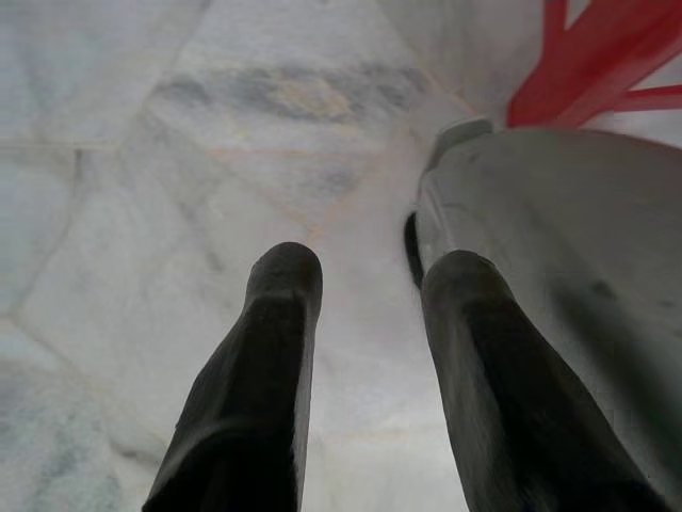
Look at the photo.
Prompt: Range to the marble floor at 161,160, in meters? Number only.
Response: 0.610

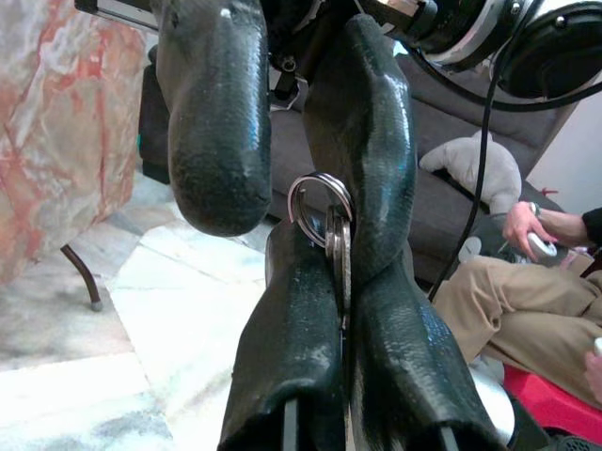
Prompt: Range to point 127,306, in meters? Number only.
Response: 0.973

